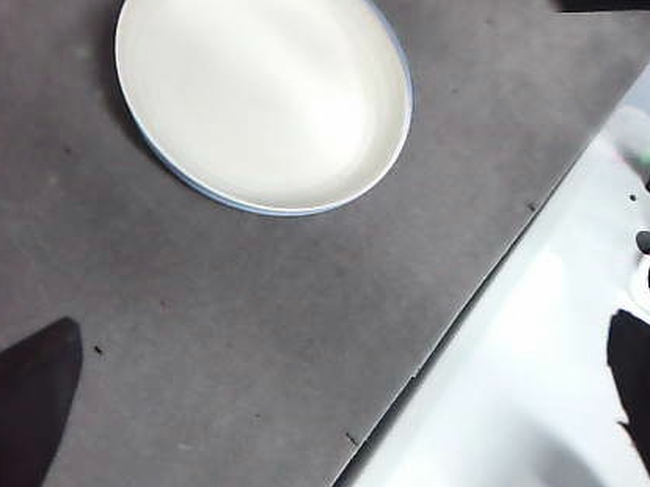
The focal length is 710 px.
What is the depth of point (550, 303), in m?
0.52
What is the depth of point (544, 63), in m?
0.60
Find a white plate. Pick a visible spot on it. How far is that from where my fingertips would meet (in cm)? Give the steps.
Where the fingertips would meet: pixel (353, 334), depth ~ 12.3 cm
White plate: pixel (261, 76), depth ~ 50.1 cm
Ahead = object depth - fingertip depth = 50.1 - 12.3 = 37.8 cm
Right of the fingertips ~ -6.2 cm
Down from the fingertips ~ -9.1 cm
Straight-line distance = sqrt(ahead**2 + right**2 + down**2) = sqrt(37.8**2 + (-6.2)**2 + (-9.1)**2) = 39.4 cm
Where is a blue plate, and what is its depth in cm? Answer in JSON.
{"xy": [186, 176], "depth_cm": 44.2}
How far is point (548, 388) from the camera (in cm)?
49.0
